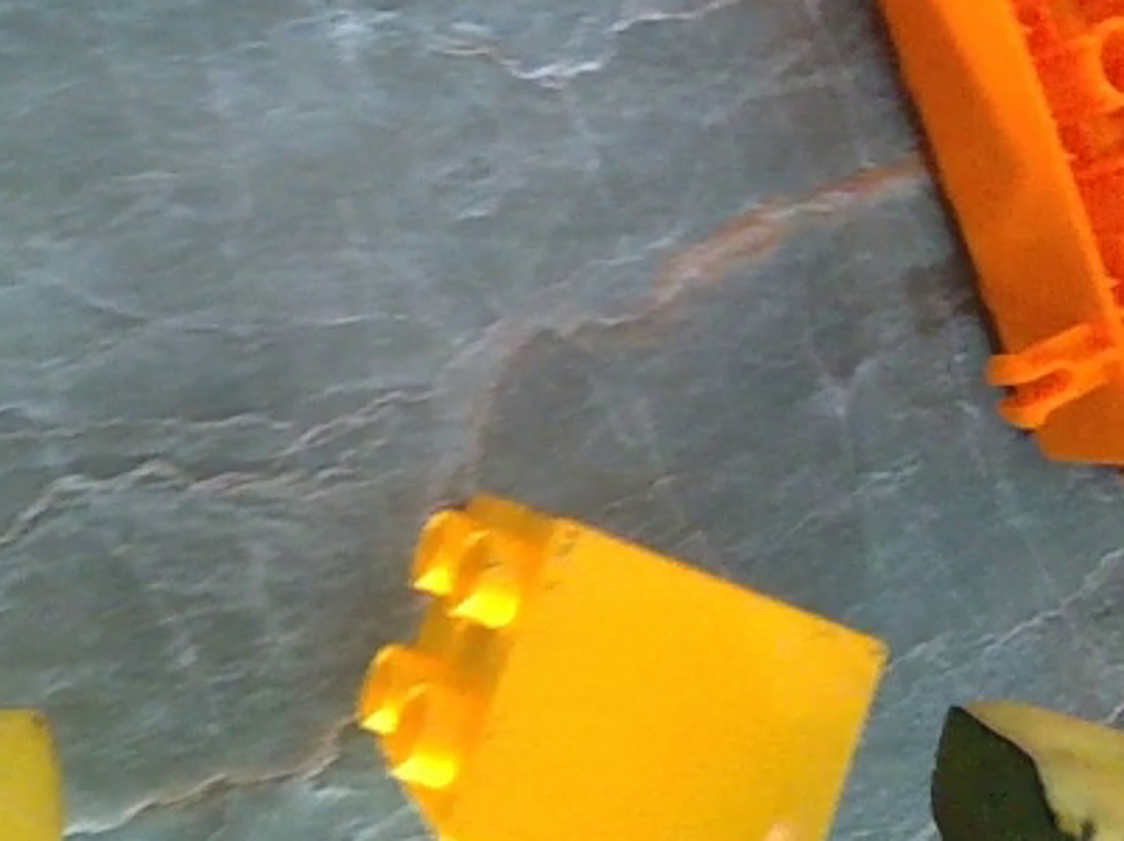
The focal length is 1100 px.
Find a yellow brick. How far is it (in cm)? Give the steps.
Position in the image: (627, 727)
Opposite edges: (390, 645), (841, 796)
Span in the image = √((841 − 390)² + (796 − 645)²) = 476 px
True span ≈ 4.9 cm
Depth = focal length × true span / span in the image = 1100 × 4.9 / 476 = 11.3 cm
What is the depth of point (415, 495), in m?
0.13
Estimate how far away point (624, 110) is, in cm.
14.0
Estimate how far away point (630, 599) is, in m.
0.10
